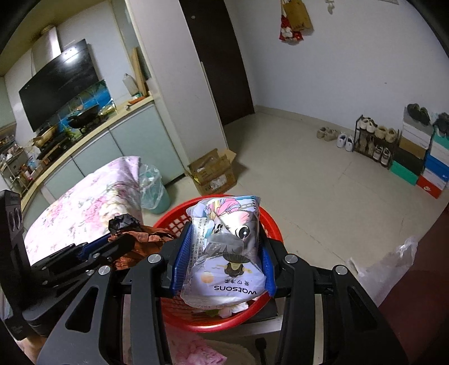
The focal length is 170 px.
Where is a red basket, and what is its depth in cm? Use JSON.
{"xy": [267, 218], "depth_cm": 22.0}
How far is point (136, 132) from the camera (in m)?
1.105
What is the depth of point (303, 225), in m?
0.884
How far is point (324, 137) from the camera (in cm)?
140.0
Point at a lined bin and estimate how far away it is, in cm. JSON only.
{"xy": [153, 188], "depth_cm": 112.2}
